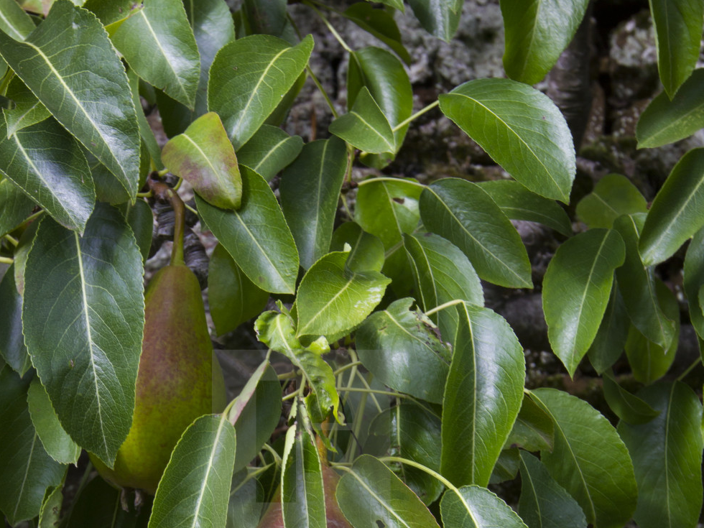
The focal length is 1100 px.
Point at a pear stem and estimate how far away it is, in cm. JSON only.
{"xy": [177, 230], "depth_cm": 49.7}
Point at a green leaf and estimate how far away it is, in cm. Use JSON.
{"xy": [87, 325], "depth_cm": 43.1}
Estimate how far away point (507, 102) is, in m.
0.488
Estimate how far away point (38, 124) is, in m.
0.436
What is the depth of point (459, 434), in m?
0.444
